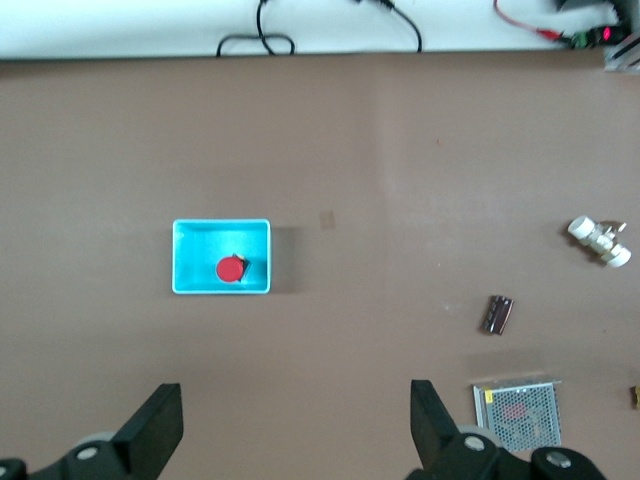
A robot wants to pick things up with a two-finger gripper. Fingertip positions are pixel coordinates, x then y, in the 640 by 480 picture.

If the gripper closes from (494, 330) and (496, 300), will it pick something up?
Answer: No

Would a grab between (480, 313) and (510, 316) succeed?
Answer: Yes

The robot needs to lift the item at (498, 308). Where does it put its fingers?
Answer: [[489, 340], [503, 288]]

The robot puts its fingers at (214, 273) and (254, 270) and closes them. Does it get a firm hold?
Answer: Yes

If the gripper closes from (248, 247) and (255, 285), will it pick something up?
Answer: No

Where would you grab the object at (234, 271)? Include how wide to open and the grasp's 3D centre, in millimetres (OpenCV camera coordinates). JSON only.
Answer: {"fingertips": [[231, 249], [236, 288]], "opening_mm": 59, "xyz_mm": [-135, 37, 587]}

